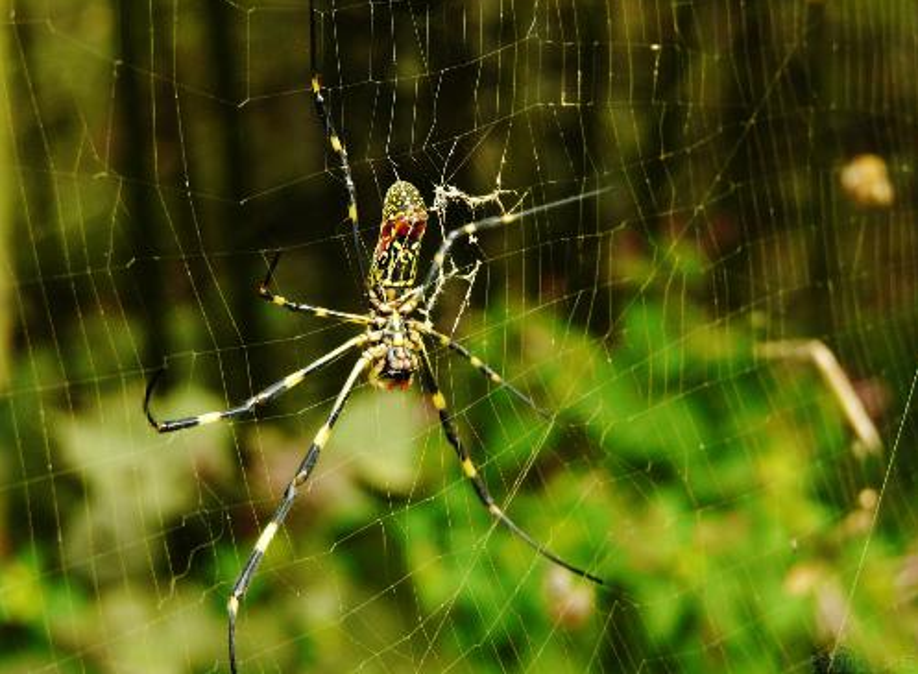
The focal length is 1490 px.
Less than 0.3 m between the lens and the spider @ <377, 349>?
A) Yes B) No
A
How much is the distance from the spider @ <377, 349> to the spot at <213, 274>?
0.020 m
Measure the spot at <150, 211> to the spot at <473, 117>, straight line.
A) 0.042 m B) 0.075 m
A
